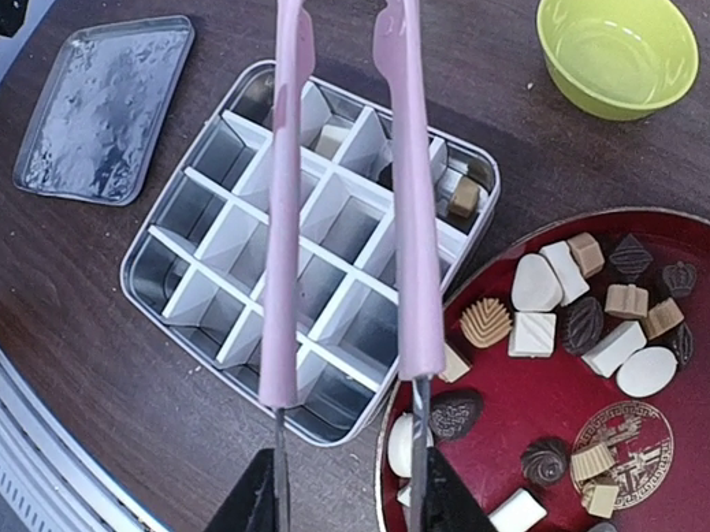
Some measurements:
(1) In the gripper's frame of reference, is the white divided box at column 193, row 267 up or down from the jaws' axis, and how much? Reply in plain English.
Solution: You'd move 4.8 cm down.
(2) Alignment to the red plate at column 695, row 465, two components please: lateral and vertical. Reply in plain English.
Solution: Correction is 22.1 cm right and 13.8 cm down.
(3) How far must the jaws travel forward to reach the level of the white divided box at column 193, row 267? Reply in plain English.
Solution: Something like 17.4 cm.
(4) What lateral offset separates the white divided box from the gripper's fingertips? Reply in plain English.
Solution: It's 9.3 cm left.
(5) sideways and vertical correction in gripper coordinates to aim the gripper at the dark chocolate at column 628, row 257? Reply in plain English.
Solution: It's 16.7 cm right and 3.0 cm down.
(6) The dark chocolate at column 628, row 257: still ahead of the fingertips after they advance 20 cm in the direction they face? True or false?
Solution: False
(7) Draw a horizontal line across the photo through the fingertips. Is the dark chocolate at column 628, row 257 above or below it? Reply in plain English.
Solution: In the photo, the dark chocolate at column 628, row 257 is above the fingertips.
